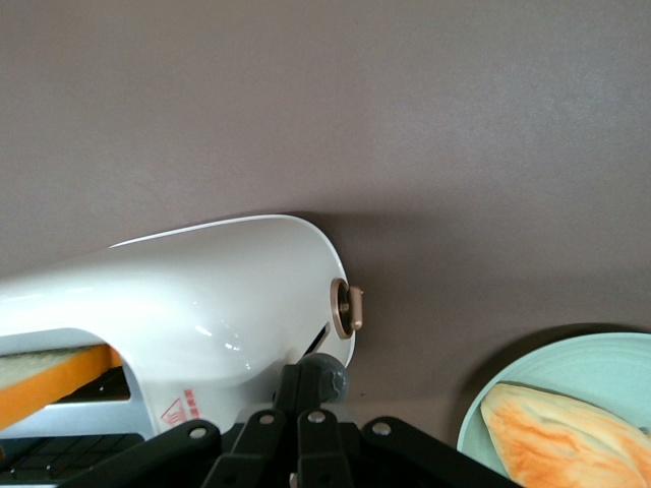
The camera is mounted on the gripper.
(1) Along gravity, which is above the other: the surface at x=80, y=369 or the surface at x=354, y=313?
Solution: The surface at x=80, y=369.
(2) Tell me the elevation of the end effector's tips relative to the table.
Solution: 0.145 m.
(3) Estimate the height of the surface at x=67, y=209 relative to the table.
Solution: 0.000 m.
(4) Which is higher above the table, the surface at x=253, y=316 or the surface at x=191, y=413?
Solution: The surface at x=191, y=413.
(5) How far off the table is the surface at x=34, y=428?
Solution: 0.157 m.
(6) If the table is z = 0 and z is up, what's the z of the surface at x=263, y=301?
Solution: 0.127 m.
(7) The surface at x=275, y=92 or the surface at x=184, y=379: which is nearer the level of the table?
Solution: The surface at x=275, y=92.
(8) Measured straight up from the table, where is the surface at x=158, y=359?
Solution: 0.163 m.
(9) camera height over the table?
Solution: 0.280 m.
